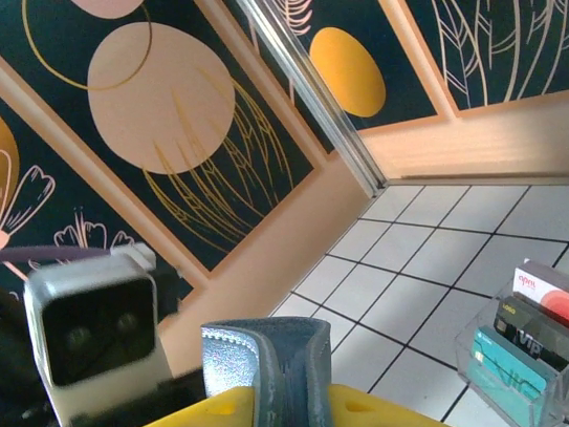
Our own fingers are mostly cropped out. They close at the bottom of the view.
what's the side-to-side gap from the fingers to the teal credit card located at (505, 372)
20.1 centimetres to the right or so.

How far in front of the end effector tip, along its axis, is the teal credit card located at (505, 372)?
Around 21.9 centimetres to go.

